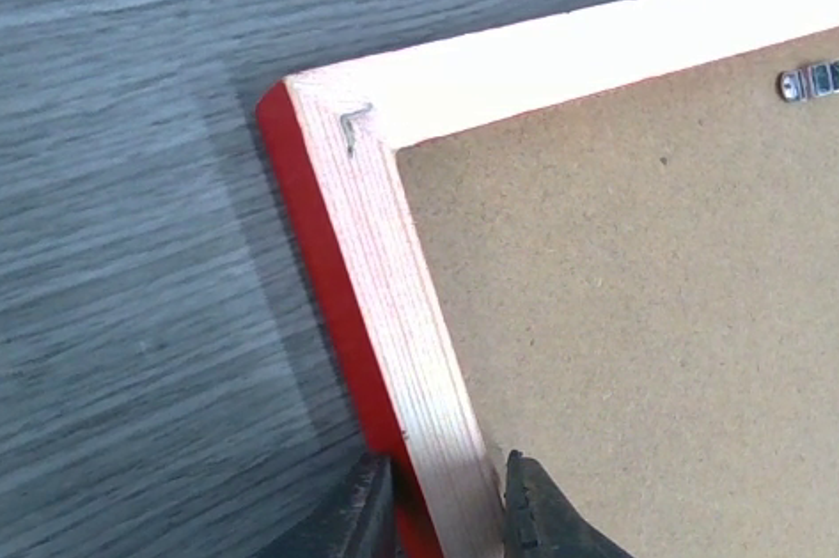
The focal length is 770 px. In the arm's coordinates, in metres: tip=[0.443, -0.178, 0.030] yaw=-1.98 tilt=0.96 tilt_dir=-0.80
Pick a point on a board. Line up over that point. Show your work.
Board: pixel (804, 344)
Spot straight below the gripper: (444, 473)
Gap right in the picture ≈ 0.102 m
Gap up in the picture ≈ 0.027 m
Picture right, in the arm's axes = (cos(yaw), sin(yaw)) = (cos(-1.98), sin(-1.98)) = (-0.398, -0.917)
Picture up, in the arm's axes = (-sin(yaw), cos(yaw)) = (0.917, -0.398)
Move = gap right × picture right + gap up × picture up = 0.102 × (-0.398, -0.917) + 0.027 × (0.917, -0.398) = (-0.016, -0.104) m
Target = tip + move = (0.443, -0.178) + (-0.016, -0.104) = (0.427, -0.282) m
Distance to move = √((-0.016)² + (-0.104)²) = 0.105 m
Lined up already (within 0.02 m)? 0.105 ≥ 0.02, so no
